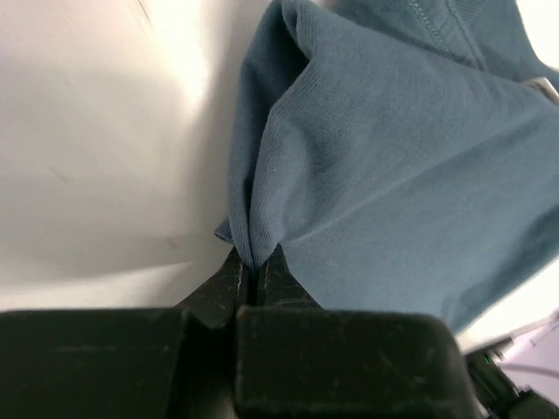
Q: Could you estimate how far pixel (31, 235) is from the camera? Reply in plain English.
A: Pixel (31, 235) sits about 4.3 inches away.
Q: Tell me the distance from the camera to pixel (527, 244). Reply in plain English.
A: Roughly 10.2 inches from the viewpoint.
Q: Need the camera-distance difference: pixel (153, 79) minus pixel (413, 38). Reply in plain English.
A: -1.0 inches.
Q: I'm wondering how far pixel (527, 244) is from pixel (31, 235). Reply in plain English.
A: My estimate is 12.2 inches.
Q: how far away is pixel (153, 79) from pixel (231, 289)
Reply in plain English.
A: I'd say 2.4 inches.
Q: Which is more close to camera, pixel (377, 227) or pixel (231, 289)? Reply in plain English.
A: Pixel (231, 289) is closest.
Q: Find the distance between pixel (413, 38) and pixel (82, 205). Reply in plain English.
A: Straight line: 5.0 inches.
